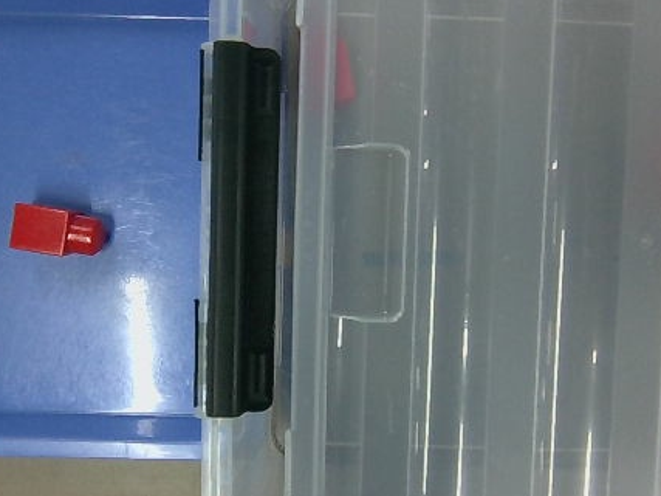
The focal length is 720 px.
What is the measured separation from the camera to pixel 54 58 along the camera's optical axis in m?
0.501

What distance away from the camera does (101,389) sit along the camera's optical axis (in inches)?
20.15

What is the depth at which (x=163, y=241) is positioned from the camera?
0.509 metres

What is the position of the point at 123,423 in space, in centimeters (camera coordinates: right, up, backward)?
(-14.9, -12.6, -50.7)

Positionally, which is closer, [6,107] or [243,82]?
[243,82]

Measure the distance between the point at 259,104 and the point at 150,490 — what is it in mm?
316

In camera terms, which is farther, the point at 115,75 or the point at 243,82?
the point at 115,75

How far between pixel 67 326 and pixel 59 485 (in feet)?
0.386

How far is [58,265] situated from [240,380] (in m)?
0.229

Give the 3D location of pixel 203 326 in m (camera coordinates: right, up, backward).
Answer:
(-0.062, -0.038, -0.349)

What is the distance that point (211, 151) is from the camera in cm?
34.3

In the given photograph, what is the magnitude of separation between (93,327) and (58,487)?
12.1 cm

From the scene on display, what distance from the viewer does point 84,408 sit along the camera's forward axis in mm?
512

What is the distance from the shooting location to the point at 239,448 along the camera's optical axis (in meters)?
0.351

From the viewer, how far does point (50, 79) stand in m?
0.502

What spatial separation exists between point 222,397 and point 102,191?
0.753ft

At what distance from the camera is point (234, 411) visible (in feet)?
1.115

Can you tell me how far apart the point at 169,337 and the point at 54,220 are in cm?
11.3

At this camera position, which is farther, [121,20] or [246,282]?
[121,20]

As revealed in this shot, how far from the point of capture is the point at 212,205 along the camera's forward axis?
34.0 cm

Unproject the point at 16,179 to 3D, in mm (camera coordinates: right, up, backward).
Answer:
(-224, 49, -503)

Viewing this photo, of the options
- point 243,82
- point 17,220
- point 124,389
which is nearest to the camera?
point 243,82

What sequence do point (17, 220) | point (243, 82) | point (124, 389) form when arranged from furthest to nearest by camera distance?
1. point (124, 389)
2. point (17, 220)
3. point (243, 82)
